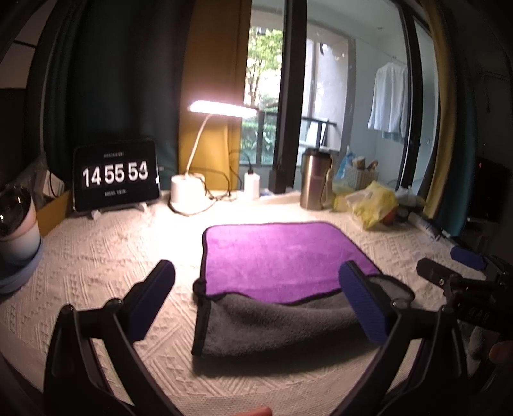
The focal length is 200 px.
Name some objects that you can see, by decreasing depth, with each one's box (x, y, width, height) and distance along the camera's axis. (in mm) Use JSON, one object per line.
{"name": "white shirt", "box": [368, 62, 40, 76], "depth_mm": 1449}
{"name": "white power adapter", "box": [244, 171, 16, 29], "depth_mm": 503}
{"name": "white desk lamp", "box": [170, 101, 87, 114], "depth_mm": 482}
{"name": "yellow plastic bag", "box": [345, 181, 54, 49], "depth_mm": 432}
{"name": "black tablet", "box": [73, 139, 87, 73], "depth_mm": 425}
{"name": "yellow curtain", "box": [179, 0, 73, 190], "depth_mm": 404}
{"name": "purple and gray towel", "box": [192, 222, 188, 135], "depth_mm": 255}

